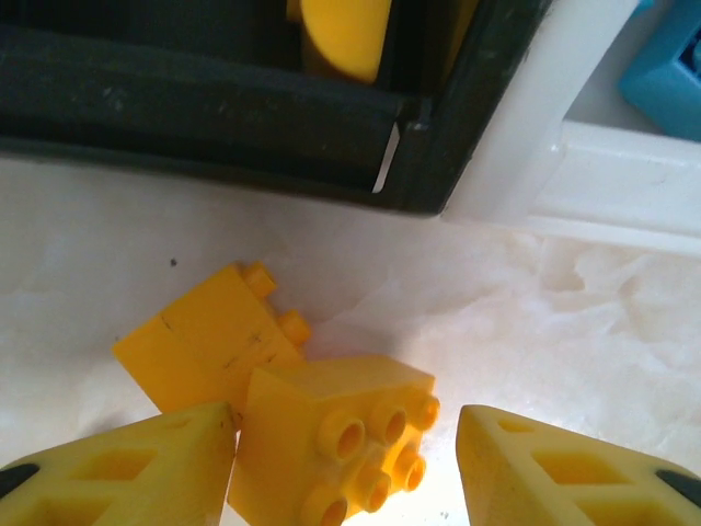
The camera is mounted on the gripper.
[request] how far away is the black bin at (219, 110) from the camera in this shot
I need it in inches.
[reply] I'd estimate 3.1 in.
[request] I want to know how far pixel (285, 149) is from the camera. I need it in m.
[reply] I'd say 0.084 m.
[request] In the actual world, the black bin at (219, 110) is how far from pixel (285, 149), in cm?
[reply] Roughly 1.4 cm in a straight line.
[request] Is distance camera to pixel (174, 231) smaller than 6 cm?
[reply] no
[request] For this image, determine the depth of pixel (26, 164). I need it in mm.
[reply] Around 115 mm.
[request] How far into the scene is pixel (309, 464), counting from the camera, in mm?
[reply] About 82 mm.
